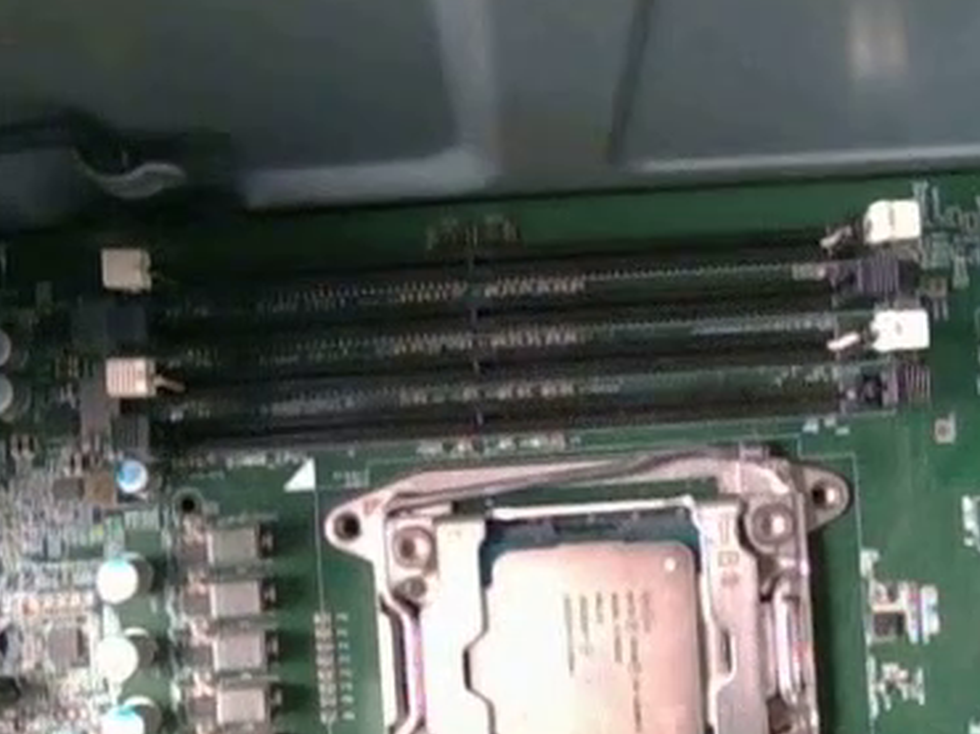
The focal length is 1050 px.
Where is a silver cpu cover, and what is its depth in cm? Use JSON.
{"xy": [780, 655], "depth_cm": 20.2}
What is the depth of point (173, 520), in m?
0.209
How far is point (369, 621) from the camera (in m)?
0.208
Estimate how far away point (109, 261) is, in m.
0.191
